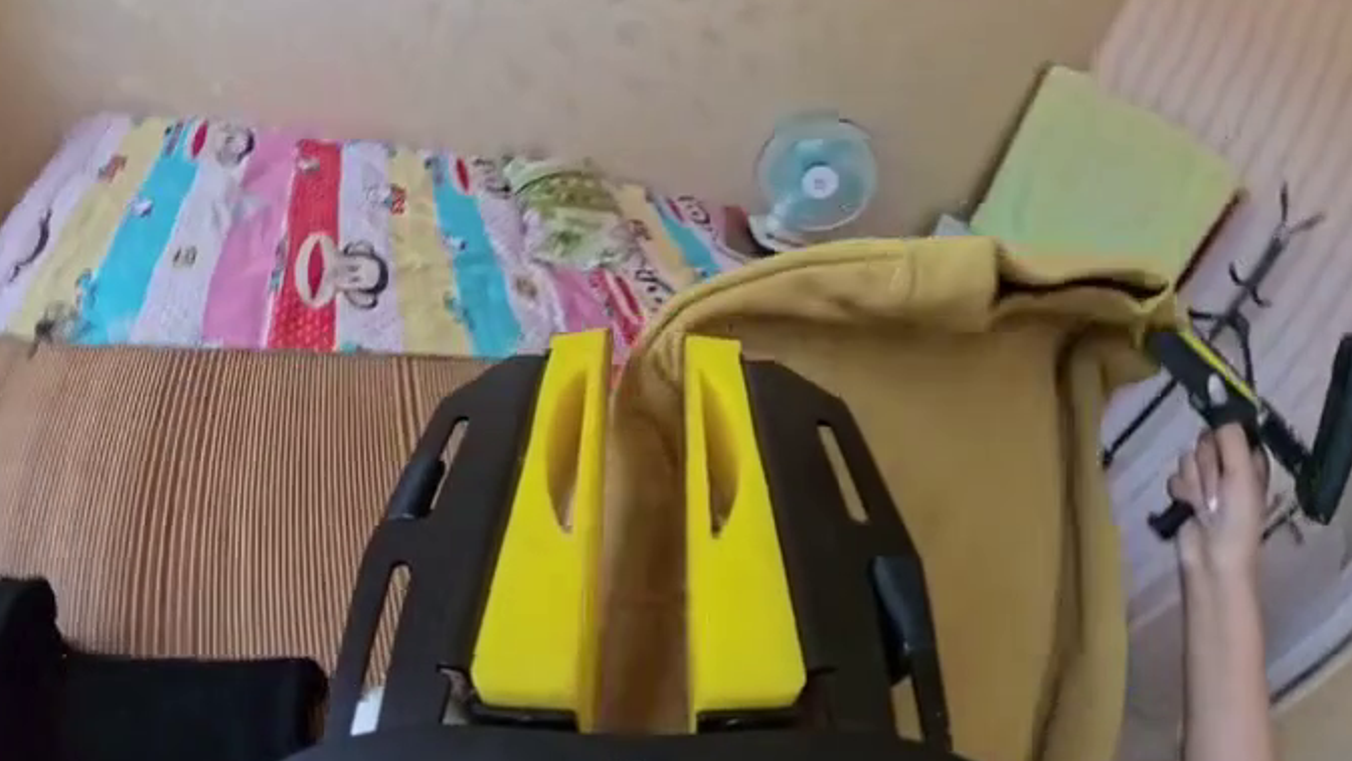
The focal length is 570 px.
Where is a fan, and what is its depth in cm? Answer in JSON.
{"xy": [817, 174], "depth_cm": 169.3}
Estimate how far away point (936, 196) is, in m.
2.402
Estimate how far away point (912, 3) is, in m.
1.704
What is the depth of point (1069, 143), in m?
2.021
